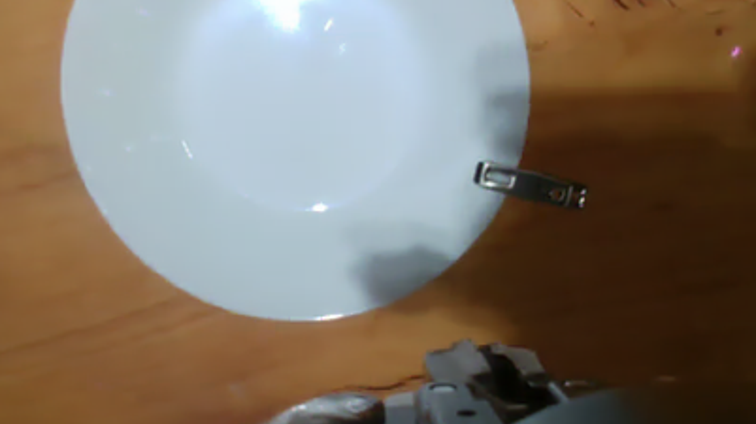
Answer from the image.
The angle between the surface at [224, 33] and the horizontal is 6 deg.
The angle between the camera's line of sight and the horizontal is 75 deg.
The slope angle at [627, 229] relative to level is 0 deg.
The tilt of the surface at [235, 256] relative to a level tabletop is 31 deg.
